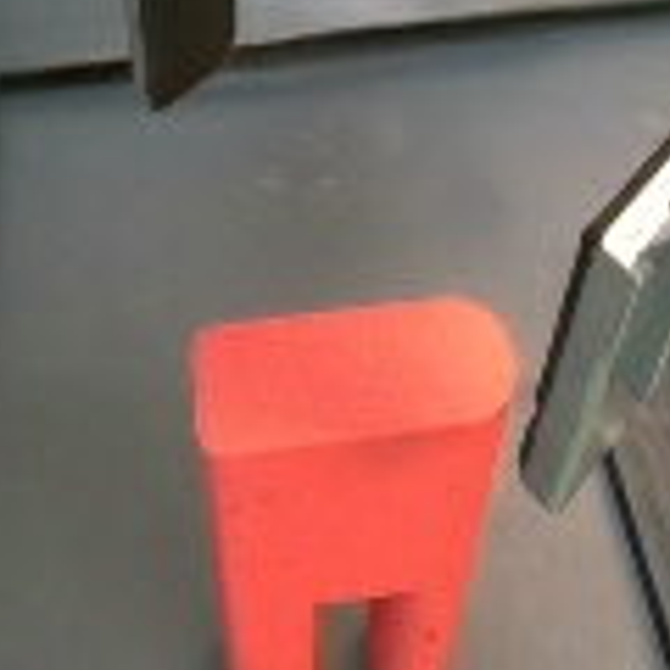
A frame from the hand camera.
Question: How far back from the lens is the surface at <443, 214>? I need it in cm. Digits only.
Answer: 33.3

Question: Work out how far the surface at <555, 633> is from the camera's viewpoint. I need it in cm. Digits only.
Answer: 25.3

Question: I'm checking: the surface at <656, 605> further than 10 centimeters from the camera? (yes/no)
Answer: yes

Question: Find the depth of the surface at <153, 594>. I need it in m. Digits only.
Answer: 0.254

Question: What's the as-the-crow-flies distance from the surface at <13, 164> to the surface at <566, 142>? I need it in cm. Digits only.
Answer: 21.7

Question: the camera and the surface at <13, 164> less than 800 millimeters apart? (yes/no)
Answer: yes

